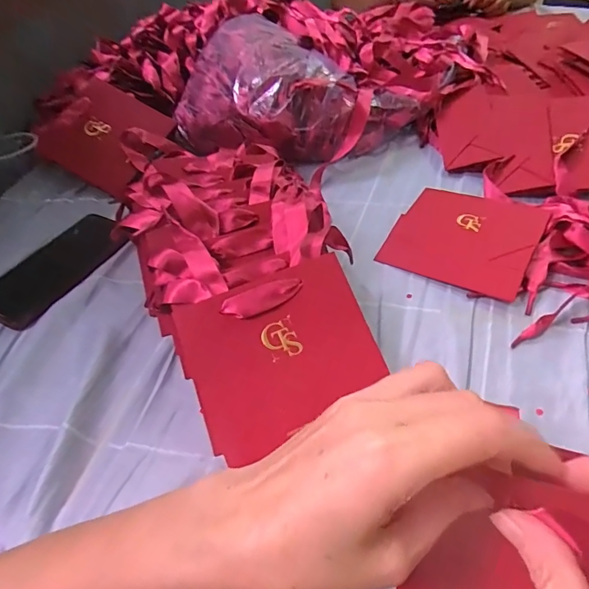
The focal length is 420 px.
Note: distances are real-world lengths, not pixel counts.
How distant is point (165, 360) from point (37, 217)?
1.022 feet

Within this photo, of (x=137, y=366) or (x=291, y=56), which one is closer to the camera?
(x=137, y=366)

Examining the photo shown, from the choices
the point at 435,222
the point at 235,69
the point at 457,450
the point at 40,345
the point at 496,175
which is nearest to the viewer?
the point at 457,450

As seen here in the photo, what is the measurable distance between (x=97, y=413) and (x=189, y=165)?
0.921ft

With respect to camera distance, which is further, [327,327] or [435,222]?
[435,222]

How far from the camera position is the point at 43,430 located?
33.5cm

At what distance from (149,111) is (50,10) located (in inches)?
8.83

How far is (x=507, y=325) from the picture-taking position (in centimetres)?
38.1

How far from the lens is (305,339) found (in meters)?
0.33

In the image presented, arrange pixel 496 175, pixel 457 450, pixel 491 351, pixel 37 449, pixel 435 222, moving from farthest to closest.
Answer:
pixel 496 175 → pixel 435 222 → pixel 491 351 → pixel 37 449 → pixel 457 450

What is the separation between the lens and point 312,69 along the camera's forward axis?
1.762 ft

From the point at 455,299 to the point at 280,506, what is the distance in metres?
0.30

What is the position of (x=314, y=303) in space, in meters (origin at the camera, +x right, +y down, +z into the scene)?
(0.016, 0.007, 0.338)

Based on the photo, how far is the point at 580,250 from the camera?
16.67 inches

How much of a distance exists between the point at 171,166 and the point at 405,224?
10.44 inches

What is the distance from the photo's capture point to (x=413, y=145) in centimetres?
61.4

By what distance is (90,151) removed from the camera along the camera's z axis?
0.59 metres

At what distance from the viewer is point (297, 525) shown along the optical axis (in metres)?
0.15

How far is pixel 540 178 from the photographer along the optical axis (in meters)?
0.49

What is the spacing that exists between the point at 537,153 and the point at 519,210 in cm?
10.3

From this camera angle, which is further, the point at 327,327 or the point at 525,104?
the point at 525,104

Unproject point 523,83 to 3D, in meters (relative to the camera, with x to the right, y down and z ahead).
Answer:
(0.335, -0.308, 0.618)

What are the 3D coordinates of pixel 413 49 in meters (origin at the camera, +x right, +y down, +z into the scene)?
(0.181, -0.373, 0.644)
